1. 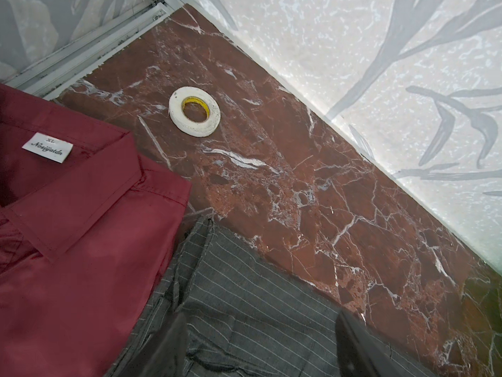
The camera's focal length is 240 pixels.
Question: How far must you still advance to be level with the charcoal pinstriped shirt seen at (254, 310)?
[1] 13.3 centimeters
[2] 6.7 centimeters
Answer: [1] 13.3 centimeters

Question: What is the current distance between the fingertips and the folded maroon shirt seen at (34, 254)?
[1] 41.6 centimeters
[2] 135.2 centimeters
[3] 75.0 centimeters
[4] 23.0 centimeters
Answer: [4] 23.0 centimeters

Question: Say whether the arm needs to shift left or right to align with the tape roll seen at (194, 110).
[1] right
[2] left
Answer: [2] left

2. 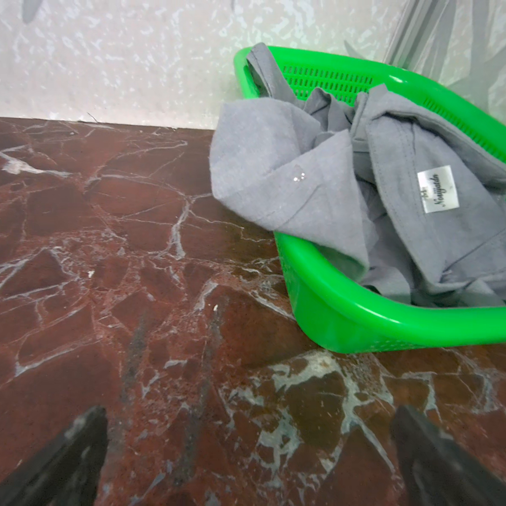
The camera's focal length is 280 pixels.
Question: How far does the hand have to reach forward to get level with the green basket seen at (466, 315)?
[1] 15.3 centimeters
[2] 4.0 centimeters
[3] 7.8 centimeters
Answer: [2] 4.0 centimeters

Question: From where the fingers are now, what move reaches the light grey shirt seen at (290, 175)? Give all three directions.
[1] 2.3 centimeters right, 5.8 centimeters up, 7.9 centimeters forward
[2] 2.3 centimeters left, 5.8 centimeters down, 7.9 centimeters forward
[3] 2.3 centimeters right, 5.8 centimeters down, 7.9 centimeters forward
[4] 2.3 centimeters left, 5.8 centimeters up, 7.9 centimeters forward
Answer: [1] 2.3 centimeters right, 5.8 centimeters up, 7.9 centimeters forward

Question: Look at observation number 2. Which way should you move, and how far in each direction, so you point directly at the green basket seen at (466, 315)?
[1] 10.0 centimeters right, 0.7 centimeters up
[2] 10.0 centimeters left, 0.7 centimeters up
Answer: [1] 10.0 centimeters right, 0.7 centimeters up

